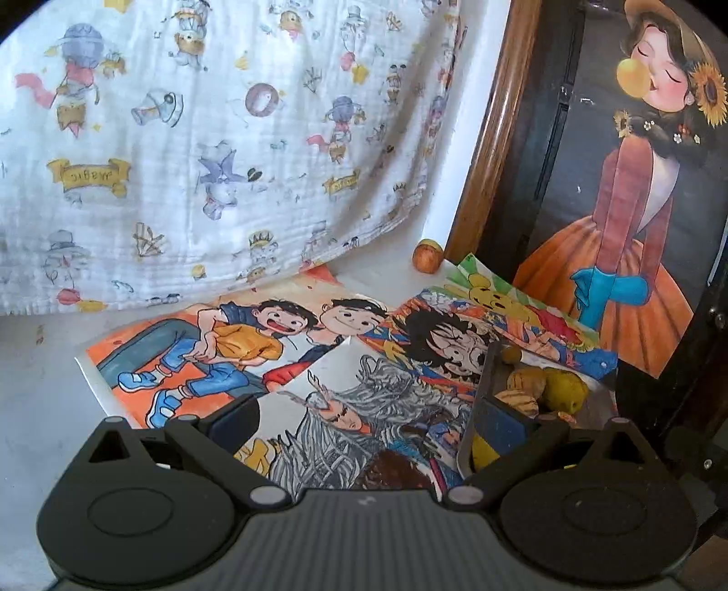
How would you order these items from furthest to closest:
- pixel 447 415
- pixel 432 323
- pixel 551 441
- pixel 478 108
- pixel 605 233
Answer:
pixel 605 233, pixel 478 108, pixel 432 323, pixel 447 415, pixel 551 441

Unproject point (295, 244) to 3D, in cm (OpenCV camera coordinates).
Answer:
(-8.7, -8.6, 40.0)

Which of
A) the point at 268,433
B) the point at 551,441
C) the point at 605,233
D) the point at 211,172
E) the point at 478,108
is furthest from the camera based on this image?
the point at 605,233

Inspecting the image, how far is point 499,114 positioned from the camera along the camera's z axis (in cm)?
62.4

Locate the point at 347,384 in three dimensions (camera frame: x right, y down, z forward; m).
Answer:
(-0.018, 0.065, 0.312)

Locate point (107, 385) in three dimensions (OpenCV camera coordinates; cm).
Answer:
(-21.4, 5.8, 21.4)

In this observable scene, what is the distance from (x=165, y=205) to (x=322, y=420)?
22.5cm

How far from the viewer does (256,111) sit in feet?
0.854

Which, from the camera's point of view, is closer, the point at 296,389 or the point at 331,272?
the point at 296,389

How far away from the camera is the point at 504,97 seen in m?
0.605

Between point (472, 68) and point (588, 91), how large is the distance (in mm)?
381

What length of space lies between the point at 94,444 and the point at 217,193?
0.869 ft

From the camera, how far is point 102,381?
8.46 inches

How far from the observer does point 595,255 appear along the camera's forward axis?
783 mm

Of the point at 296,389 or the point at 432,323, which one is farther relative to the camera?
the point at 432,323

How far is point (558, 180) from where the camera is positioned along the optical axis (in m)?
0.780

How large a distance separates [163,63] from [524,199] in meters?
0.923

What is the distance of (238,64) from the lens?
0.219 metres

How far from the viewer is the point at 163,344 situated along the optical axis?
276 millimetres

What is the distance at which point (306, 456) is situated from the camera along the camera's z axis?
8.69 inches

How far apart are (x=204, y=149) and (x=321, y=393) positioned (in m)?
0.242

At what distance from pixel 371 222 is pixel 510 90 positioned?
19.07 inches

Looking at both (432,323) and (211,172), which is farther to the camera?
(432,323)
